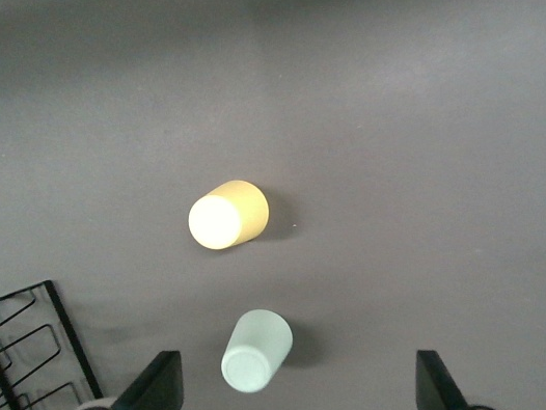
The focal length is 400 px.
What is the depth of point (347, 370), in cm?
52.1
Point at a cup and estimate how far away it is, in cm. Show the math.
Pixel: (260, 342)
Edge pixels: (236, 389), (274, 313)
Span in the image = √((274 - 236)² + (389 - 313)²) = 85 px
Real span ≈ 10.4 cm
Distance from the camera = focal length × real span / span in the image = 400 × 10.4 / 85 = 48.9 cm
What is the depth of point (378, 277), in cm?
49.4
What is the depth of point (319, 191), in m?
0.481
